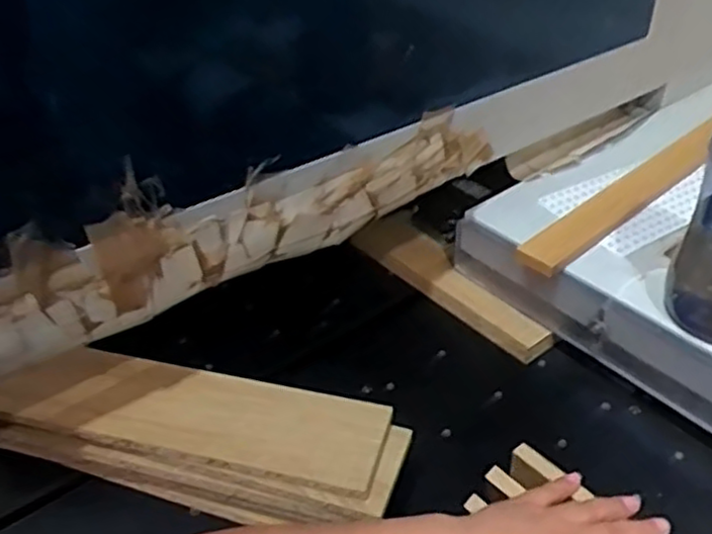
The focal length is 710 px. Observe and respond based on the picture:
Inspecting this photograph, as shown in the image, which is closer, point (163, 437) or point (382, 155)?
point (163, 437)

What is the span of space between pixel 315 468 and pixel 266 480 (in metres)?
0.039

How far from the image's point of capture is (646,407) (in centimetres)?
70.7

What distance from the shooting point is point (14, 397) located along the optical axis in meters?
0.611

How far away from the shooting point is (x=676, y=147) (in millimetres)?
836

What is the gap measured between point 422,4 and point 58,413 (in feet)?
2.458

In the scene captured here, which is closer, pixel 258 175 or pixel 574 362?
pixel 258 175

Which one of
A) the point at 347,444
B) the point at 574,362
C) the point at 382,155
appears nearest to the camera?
the point at 347,444

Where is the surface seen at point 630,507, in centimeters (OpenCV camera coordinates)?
(19.8, 17.3, 50.1)

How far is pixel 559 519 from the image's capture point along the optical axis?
0.474m

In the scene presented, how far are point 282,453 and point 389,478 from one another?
89 mm

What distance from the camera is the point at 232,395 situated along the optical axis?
62.4 cm

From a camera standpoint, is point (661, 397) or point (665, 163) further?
point (665, 163)

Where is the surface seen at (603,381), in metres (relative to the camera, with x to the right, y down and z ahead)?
(0.262, 0.122, 0.738)

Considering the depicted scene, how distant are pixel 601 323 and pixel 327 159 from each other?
12.40 inches

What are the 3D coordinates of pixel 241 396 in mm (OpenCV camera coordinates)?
(-100, 113, 625)

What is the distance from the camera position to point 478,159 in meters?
0.759

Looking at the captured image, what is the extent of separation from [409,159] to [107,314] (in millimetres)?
315

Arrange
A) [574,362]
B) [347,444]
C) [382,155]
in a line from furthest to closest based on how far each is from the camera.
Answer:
[574,362] > [382,155] > [347,444]

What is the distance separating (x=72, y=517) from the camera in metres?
0.623

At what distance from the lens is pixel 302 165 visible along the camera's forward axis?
61.3 cm

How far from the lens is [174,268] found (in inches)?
22.24

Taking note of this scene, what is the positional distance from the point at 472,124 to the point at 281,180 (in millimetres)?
240
